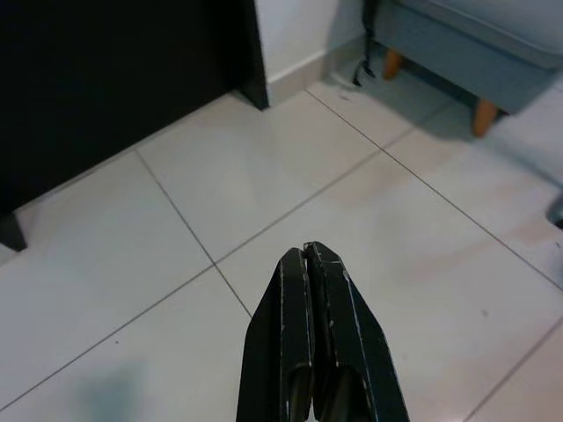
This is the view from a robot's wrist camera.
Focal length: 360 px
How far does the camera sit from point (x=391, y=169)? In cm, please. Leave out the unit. 97.0
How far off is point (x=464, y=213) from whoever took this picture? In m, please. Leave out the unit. 0.889
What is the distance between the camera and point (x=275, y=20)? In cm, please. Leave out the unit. 89.0
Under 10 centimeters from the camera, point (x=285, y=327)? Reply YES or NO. YES
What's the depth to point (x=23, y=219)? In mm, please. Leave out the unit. 918
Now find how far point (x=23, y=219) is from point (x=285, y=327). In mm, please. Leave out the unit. 1094
